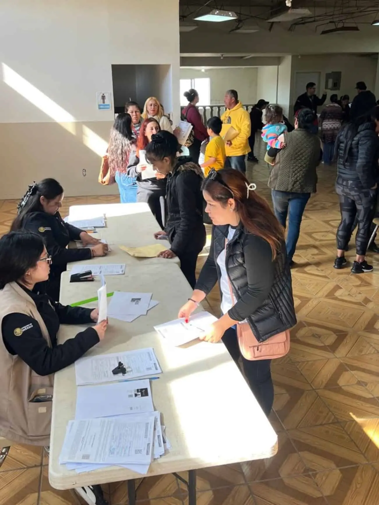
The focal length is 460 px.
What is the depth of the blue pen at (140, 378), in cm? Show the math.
Edge pixels: (118, 381), (160, 377)
Physical size across the line of sight ≈ 14.3 cm
Apparent size = √((160 − 118)² + (381 − 377)²) = 42 px
Distance = focal length × physical size ÷ apparent size = 460 × 14.3 ÷ 42 = 156.6 cm
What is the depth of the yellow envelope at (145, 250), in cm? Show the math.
Edge pixels: (120, 249), (166, 247)
Physical size across the line of sight ≈ 28.2 cm
Apparent size = √((166 − 120)² + (249 − 247)²) = 46 px
Distance = focal length × physical size ÷ apparent size = 460 × 28.2 ÷ 46 = 282.0 cm
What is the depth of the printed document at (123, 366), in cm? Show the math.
Edge pixels: (75, 374), (158, 361)
Physical size across the line of sight ≈ 30.1 cm
Apparent size = √((158 − 75)² + (374 − 361)²) = 84 px
Distance = focal length × physical size ÷ apparent size = 460 × 30.1 ÷ 84 = 164.8 cm
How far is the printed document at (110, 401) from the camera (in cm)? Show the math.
Edge pixels: (76, 403), (151, 395)
Physical size across the line of sight ≈ 24.2 cm
Apparent size = √((151 − 76)² + (403 − 395)²) = 75 px
Distance = focal length × physical size ÷ apparent size = 460 × 24.2 ÷ 75 = 148.4 cm
